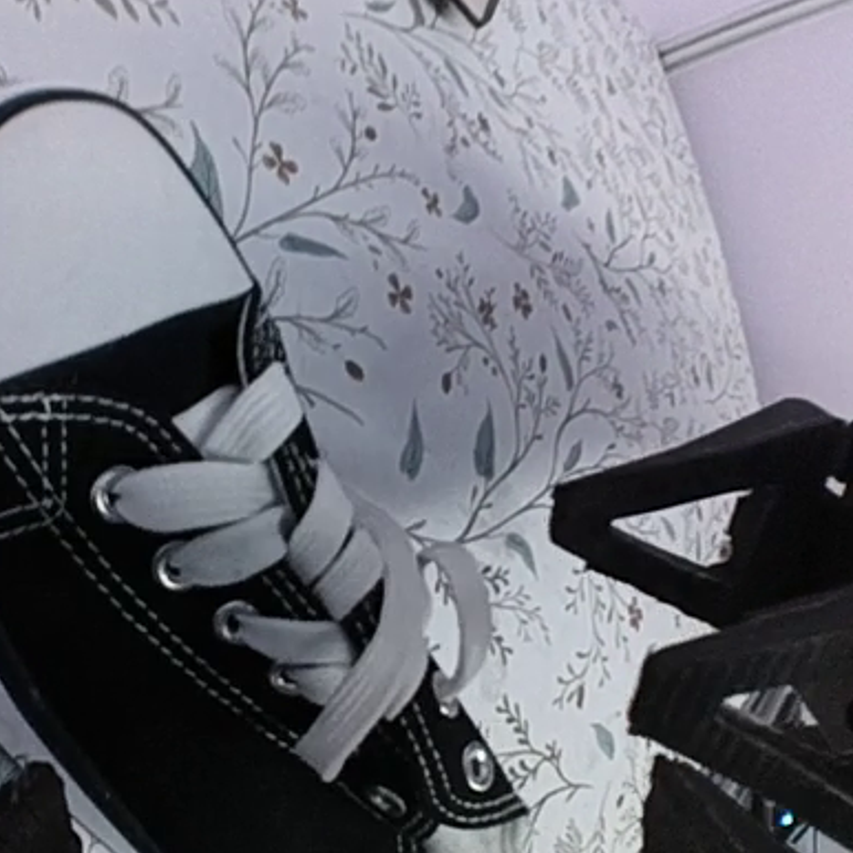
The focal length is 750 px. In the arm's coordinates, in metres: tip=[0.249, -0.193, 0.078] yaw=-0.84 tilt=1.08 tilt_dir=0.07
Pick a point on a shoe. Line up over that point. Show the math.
Shoe: at (151, 591)
Where the gripper would land: (172, 774)
Offset right in the picture ≈ -0.009 m
Offset up in the picture ≈ 0.032 m
Picture right, in the arm's axes = (cos(yaw), sin(yaw)) = (cos(-0.84), sin(-0.84)) = (0.667, -0.745)
Picture up, in the arm's axes = (-sin(yaw), cos(yaw)) = (0.745, 0.667)
Move = offset right * picture right + offset up * picture up = -0.009 * (0.667, -0.745) + 0.032 * (0.745, 0.667) = (0.018, 0.028) m
Target = tip + move = (0.249, -0.193) + (0.018, 0.028) = (0.267, -0.165) m
Length of the move = sqrt(0.018^2 + 0.028^2) = 0.033 m
Lined up before moving (within 0.02 m)? 0.033 >= 0.02, so no
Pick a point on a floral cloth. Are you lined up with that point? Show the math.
Floral cloth: at (465, 211)
Where the gripper would land: (172, 774)
Offset right in the picture ≈ 0.149 m
Offset up in the picture ≈ 0.205 m
Picture right, in the arm's axes = (cos(yaw), sin(yaw)) = (cos(-0.84), sin(-0.84)) = (0.667, -0.745)
Picture up, in the arm's axes = (-sin(yaw), cos(yaw)) = (0.745, 0.667)
Move = offset right * picture right + offset up * picture up = 0.149 * (0.667, -0.745) + 0.205 * (0.745, 0.667) = (0.252, 0.026) m
Target = tip + move = (0.249, -0.193) + (0.252, 0.026) = (0.501, -0.167) m
Length of the move = sqrt(0.252^2 + 0.026^2) = 0.253 m
Lined up (within 0.02 m)? 0.253 >= 0.02, so no
